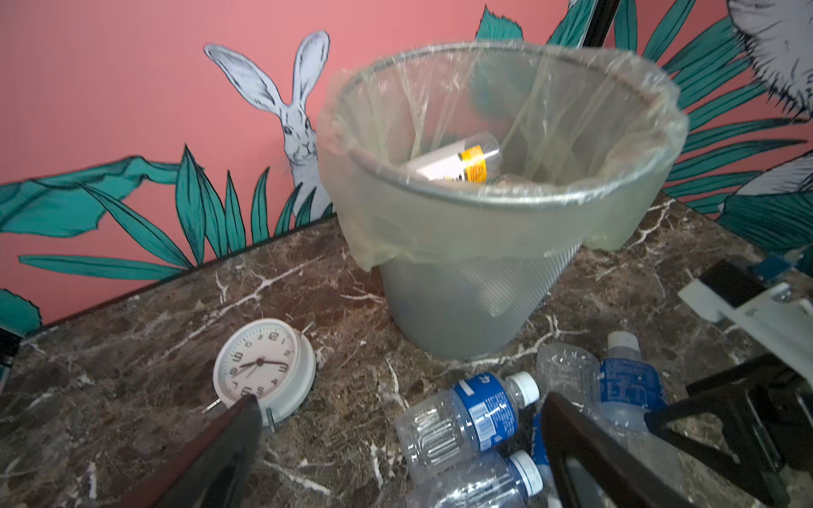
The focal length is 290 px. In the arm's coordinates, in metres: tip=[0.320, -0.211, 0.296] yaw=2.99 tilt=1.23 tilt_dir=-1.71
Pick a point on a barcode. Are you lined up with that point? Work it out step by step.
Barcode: at (484, 426)
Going straight down, the gripper lands at: (408, 497)
Offset right in the picture: about 0.078 m
Offset up in the picture: about 0.045 m
Picture right, in the arm's axes = (cos(yaw), sin(yaw)) = (cos(2.99), sin(2.99)) = (-0.989, 0.151)
Picture up, in the arm's axes = (-sin(yaw), cos(yaw)) = (-0.151, -0.989)
Move = offset right * picture right + offset up * picture up = 0.078 * (-0.989, 0.151) + 0.045 * (-0.151, -0.989) = (-0.084, -0.033) m
Goal = tip + move = (0.320, -0.211) + (-0.084, -0.033) = (0.236, -0.244) m
Distance to move = sqrt((-0.084)^2 + (-0.033)^2) = 0.090 m
Lined up (within 0.02 m)? 0.090 >= 0.02, so no
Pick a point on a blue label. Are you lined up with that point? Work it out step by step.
Blue label: at (481, 392)
Going straight down, the gripper lands at: (408, 497)
Offset right in the picture: about 0.080 m
Offset up in the picture: about 0.073 m
Picture right, in the arm's axes = (cos(yaw), sin(yaw)) = (cos(2.99), sin(2.99)) = (-0.989, 0.151)
Picture up, in the arm's axes = (-sin(yaw), cos(yaw)) = (-0.151, -0.989)
Move = offset right * picture right + offset up * picture up = 0.080 * (-0.989, 0.151) + 0.073 * (-0.151, -0.989) = (-0.090, -0.060) m
Goal = tip + move = (0.320, -0.211) + (-0.090, -0.060) = (0.230, -0.271) m
Distance to move = sqrt((-0.090)^2 + (-0.060)^2) = 0.108 m
Lined up (within 0.02 m)? 0.108 >= 0.02, so no
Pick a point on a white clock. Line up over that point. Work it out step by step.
White clock: at (266, 358)
Going straight down, the gripper lands at: (408, 497)
Offset right in the picture: about -0.170 m
Offset up in the picture: about 0.124 m
Picture right, in the arm's axes = (cos(yaw), sin(yaw)) = (cos(2.99), sin(2.99)) = (-0.989, 0.151)
Picture up, in the arm's axes = (-sin(yaw), cos(yaw)) = (-0.151, -0.989)
Move = offset right * picture right + offset up * picture up = -0.170 * (-0.989, 0.151) + 0.124 * (-0.151, -0.989) = (0.149, -0.148) m
Goal = tip + move = (0.320, -0.211) + (0.149, -0.148) = (0.469, -0.359) m
Distance to move = sqrt(0.149^2 + (-0.148)^2) = 0.210 m
Lined up before moving (within 0.02 m)? 0.210 >= 0.02, so no
